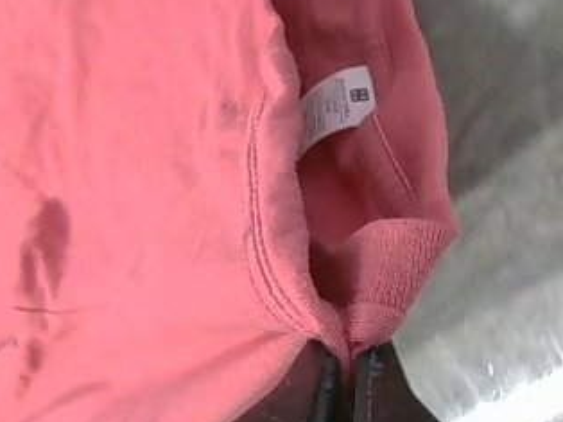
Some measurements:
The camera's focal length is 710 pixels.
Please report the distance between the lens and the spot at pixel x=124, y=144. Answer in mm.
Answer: 310 mm
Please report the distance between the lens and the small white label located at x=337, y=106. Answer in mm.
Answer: 210 mm
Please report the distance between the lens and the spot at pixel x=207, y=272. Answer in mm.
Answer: 278 mm
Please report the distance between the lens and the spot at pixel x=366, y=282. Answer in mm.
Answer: 152 mm
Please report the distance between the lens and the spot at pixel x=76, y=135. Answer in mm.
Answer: 330 mm
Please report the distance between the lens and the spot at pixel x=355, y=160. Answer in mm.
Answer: 203 mm
